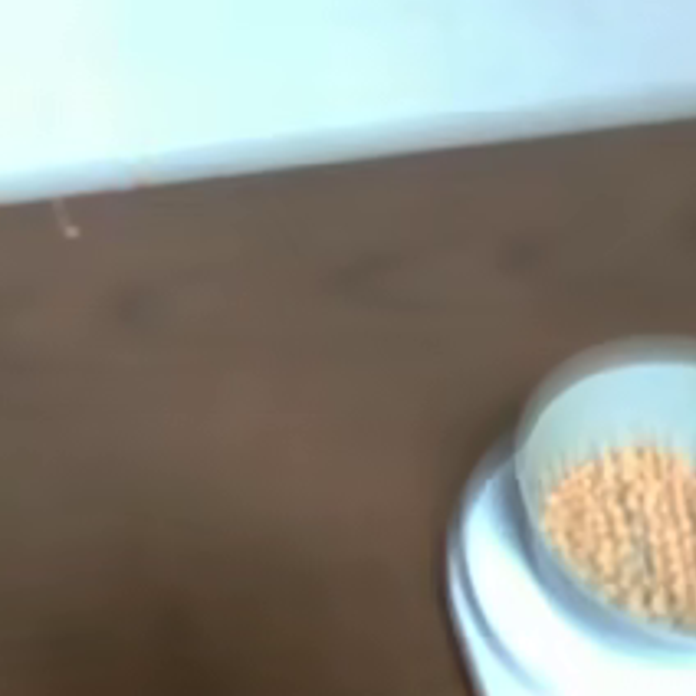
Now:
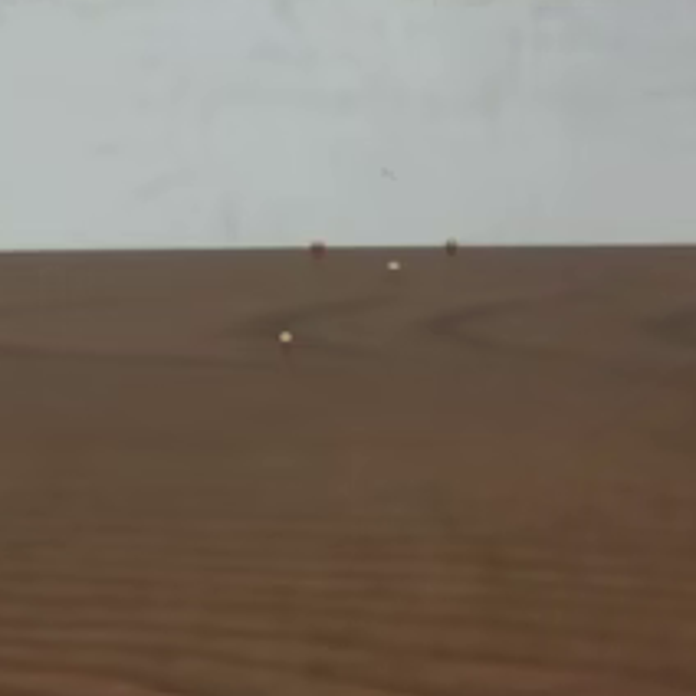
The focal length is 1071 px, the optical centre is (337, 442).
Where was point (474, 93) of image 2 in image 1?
[120, 42]
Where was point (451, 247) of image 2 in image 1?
[135, 188]
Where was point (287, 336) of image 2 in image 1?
out of view
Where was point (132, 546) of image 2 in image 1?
out of view
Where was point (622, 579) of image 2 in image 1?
[296, 627]
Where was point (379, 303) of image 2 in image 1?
[55, 285]
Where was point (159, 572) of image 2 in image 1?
out of view
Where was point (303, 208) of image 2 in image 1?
out of view
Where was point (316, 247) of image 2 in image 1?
out of view
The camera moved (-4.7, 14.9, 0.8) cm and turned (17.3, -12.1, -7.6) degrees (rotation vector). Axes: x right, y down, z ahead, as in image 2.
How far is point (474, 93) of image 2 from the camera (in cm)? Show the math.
Same point in image 1: (120, 42)
Lens distortion: small
Without the rotation = (120, 42) rotated by (-17.3, 12.1, 7.6) degrees = (386, 378)
Disparity in y = 378 - 93 = 285 px
Pixels from centre = 378 - 442 = -64 px
Depth = (focal length * move down - pixels from centre * move ahead) / disparity = (1071 * 14.9 - (-64) * 0.8) / 285 = (15957.9 - (-51.2)) / 285 = 16009.1 / 285 = 56.2 cm
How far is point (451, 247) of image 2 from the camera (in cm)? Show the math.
Same point in image 1: (135, 188)
Lens distortion: small
Without the rotation = (135, 188) rotated by (-17.3, 12.1, 7.6) degrees = (380, 509)
Disparity in y = 509 - 247 = 262 px
Pixels from centre = 509 - 442 = 67 px
Depth = (focal length * move down - pixels from centre * move ahead) / disparity = (1071 * 14.9 - 67 * 0.8) / 262 = (15957.9 - 53.6) / 262 = 15904.3 / 262 = 60.7 cm
